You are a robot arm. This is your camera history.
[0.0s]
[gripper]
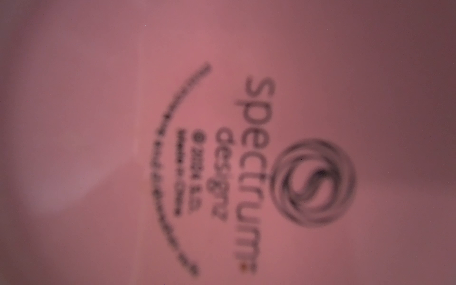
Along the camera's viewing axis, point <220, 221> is 6.1 centimeters out.
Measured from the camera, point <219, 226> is 6.1 centimeters away.
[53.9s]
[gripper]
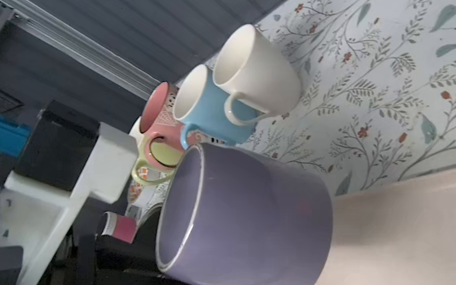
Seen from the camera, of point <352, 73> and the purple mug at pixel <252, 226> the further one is point <352, 73>.
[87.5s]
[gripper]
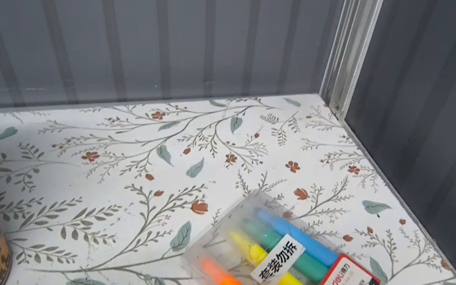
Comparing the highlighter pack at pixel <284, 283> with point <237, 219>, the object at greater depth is point <237, 219>.
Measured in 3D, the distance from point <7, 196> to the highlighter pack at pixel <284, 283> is 25.2 centimeters.
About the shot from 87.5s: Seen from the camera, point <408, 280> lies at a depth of 27.2 centimeters.
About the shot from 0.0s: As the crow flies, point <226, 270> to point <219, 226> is 1.3 centimeters.
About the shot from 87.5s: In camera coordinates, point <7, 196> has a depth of 32.6 centimeters.
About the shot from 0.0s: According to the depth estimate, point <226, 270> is 5.5 centimeters from the camera.
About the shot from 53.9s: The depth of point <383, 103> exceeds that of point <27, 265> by 15.6 centimeters.
